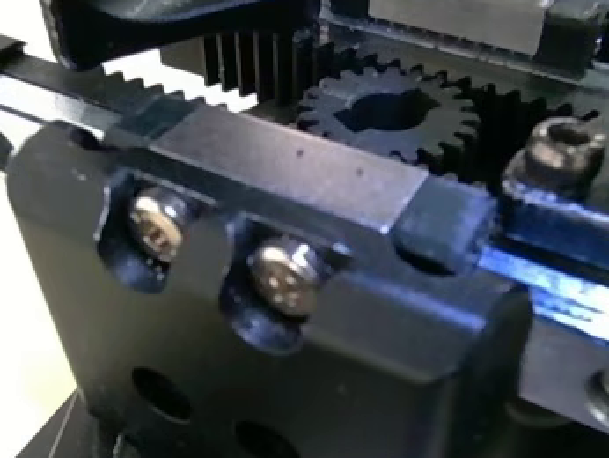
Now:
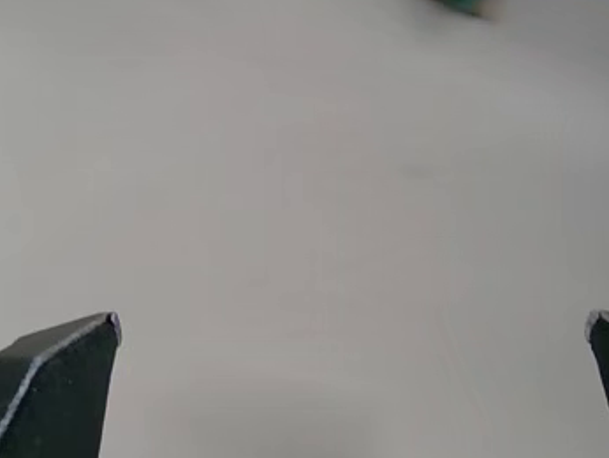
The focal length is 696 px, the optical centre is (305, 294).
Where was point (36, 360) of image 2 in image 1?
on the gripper
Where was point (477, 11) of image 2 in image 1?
out of view
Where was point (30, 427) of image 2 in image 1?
on the gripper
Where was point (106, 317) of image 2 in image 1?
out of view
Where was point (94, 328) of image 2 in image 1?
out of view
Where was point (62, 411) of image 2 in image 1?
on the gripper
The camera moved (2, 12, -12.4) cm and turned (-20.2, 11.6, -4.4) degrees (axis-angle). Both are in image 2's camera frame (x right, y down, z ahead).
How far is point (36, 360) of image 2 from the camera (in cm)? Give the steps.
Match in image 1: it moves with the camera, so can't triangulate
Estimated depth ≈ 7.2 cm
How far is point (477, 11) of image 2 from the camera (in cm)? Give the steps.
Match in image 1: out of view, so can't triangulate
Estimated depth ≈ 22.0 cm
